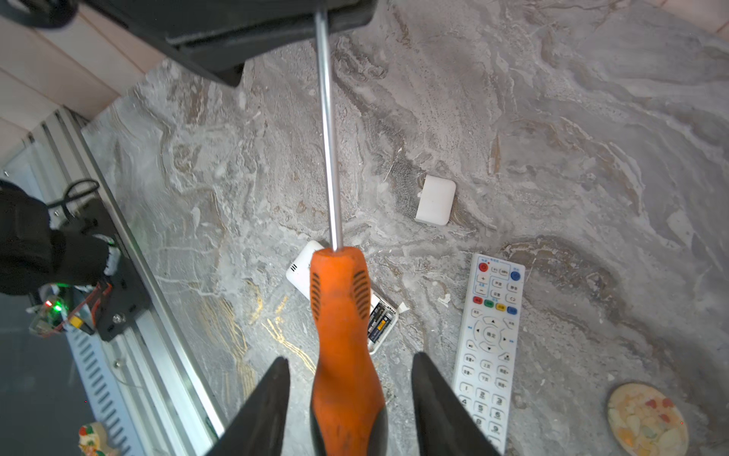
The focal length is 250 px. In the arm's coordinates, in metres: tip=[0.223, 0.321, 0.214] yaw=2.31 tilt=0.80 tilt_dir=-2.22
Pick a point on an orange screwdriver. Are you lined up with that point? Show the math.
Orange screwdriver: at (347, 418)
Spot straight below the gripper: (345, 369)
Error right in the image ≈ 0.002 m
Error up in the image ≈ -0.011 m
Image right, in the arm's axes = (cos(yaw), sin(yaw)) = (cos(2.31), sin(2.31)) = (-0.674, 0.739)
Image up, in the arm's axes = (-sin(yaw), cos(yaw)) = (-0.739, -0.674)
Move = error right · image right + error up · image up = 0.002 · (-0.674, 0.739) + (-0.011) · (-0.739, -0.674) = (0.007, 0.009) m
Goal = tip + move = (0.223, 0.321) + (0.007, 0.009) = (0.230, 0.330) m
Distance to move = √(0.007² + 0.009²) = 0.011 m
Lined up (within 0.02 m)? 0.011 < 0.02, so yes
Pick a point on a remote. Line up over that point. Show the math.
Remote: at (492, 307)
Spot straight below the gripper: (345, 369)
Error right in the image ≈ 0.114 m
Error up in the image ≈ 0.022 m
Image right, in the arm's axes = (cos(yaw), sin(yaw)) = (cos(2.31), sin(2.31)) = (-0.674, 0.739)
Image up, in the arm's axes = (-sin(yaw), cos(yaw)) = (-0.739, -0.674)
Move = error right · image right + error up · image up = 0.114 · (-0.674, 0.739) + 0.022 · (-0.739, -0.674) = (-0.093, 0.069) m
Goal = tip + move = (0.223, 0.321) + (-0.093, 0.069) = (0.130, 0.390) m
Distance to move = √((-0.093)² + 0.069²) = 0.116 m
Lined up before moving (within 0.02 m)? 0.116 ≥ 0.02, so no
